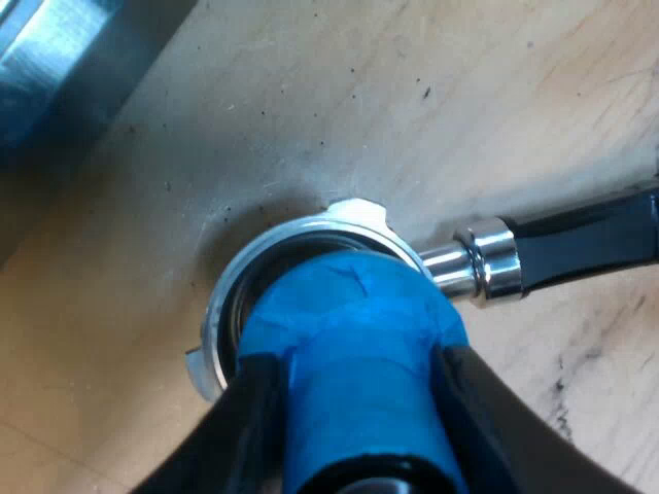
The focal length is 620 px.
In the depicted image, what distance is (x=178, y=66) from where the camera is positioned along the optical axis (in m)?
0.176

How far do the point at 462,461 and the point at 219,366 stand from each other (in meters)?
0.068

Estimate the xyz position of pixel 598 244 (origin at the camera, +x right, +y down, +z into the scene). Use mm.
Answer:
(75, -5, 180)

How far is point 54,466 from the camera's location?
0.577 feet

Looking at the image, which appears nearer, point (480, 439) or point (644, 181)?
point (480, 439)

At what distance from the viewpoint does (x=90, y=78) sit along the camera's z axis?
13.2 cm

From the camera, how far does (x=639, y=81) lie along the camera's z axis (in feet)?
0.685

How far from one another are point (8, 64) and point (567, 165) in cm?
16.2

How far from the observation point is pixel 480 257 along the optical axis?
176mm

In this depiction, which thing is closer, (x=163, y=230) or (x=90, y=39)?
(x=90, y=39)

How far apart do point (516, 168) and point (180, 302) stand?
0.113m

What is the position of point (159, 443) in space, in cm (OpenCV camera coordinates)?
(-5.2, 5.2, 18.2)

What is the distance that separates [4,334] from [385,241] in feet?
0.351

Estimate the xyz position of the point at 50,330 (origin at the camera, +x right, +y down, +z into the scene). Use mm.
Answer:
(-79, 19, 173)

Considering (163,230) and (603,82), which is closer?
(163,230)

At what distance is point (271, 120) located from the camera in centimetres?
18.3

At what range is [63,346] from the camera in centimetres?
17.4

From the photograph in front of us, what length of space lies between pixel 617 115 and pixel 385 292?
130 mm

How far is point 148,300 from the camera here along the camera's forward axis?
17.9 centimetres

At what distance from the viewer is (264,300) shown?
0.130m

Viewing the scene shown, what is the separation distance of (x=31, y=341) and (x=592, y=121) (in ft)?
0.602

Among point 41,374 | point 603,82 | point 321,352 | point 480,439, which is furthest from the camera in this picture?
point 603,82

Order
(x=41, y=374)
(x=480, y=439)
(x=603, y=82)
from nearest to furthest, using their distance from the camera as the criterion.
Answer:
(x=480, y=439), (x=41, y=374), (x=603, y=82)
